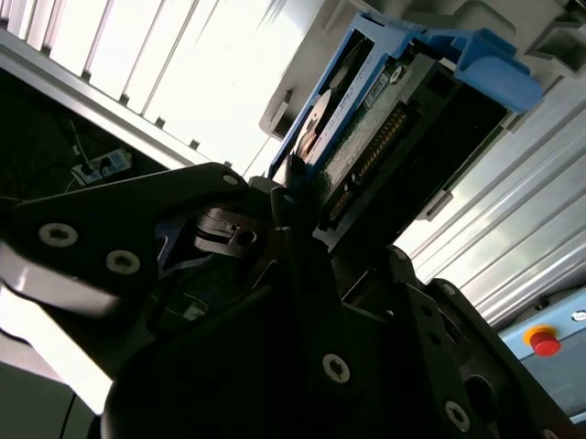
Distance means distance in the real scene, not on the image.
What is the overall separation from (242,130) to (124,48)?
0.130 meters

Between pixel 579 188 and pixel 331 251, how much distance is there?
0.382 metres

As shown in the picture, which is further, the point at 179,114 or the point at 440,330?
the point at 179,114

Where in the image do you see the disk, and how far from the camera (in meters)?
(385, 120), 0.117 meters

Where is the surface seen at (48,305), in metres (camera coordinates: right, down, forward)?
(-0.044, 0.016, 0.065)

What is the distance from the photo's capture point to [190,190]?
0.324ft

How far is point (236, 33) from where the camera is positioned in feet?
1.060

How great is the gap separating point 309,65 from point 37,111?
4.206 ft

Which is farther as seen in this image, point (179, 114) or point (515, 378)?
point (179, 114)

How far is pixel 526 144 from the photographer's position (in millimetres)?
357

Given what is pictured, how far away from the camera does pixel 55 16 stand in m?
0.324

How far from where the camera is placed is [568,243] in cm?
41.0

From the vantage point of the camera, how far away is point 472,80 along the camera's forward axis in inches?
3.84

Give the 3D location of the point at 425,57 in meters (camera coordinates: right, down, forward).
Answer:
(0.041, -0.049, 0.109)

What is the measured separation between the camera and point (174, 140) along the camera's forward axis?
0.379 metres

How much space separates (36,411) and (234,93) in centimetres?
90.3

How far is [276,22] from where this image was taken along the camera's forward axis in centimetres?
31.7

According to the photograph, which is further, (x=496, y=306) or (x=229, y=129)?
(x=496, y=306)
